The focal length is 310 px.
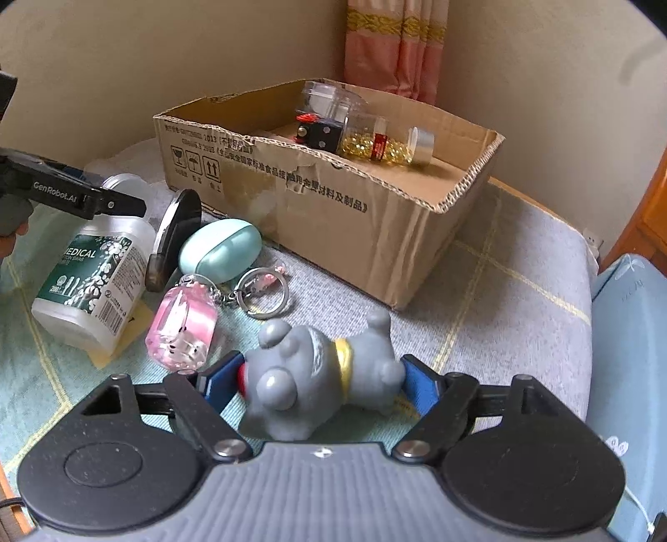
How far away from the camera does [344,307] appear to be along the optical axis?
18.8 cm

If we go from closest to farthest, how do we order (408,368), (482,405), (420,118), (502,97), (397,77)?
(482,405) → (408,368) → (420,118) → (397,77) → (502,97)

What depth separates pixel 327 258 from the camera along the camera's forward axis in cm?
19.0

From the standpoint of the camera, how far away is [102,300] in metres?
0.13

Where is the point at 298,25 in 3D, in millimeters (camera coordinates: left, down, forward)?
(50, -552, 486)

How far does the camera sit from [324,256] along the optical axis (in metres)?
0.19

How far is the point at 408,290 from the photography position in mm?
171

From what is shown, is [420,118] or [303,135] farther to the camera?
[420,118]

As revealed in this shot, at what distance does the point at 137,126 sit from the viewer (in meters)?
0.37

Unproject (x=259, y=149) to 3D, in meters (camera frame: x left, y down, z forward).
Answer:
(0.036, -0.079, 0.166)

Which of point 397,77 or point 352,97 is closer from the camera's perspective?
point 352,97

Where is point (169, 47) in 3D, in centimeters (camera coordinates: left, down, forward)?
(23.5, -36.7, 32.9)

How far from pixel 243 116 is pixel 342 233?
0.728 ft

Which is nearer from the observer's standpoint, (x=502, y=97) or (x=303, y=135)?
(x=303, y=135)

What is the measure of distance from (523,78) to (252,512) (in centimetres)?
103.0

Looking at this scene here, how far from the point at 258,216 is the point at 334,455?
17.8 centimetres

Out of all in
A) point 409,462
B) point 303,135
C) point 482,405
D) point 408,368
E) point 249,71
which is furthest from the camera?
point 249,71

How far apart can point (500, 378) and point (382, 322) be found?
97 millimetres

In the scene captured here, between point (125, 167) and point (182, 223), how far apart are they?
20.1cm

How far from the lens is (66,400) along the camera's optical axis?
125mm

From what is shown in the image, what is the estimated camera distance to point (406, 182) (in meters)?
0.28

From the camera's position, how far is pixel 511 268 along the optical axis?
0.744 feet

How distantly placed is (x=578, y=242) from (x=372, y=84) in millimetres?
588
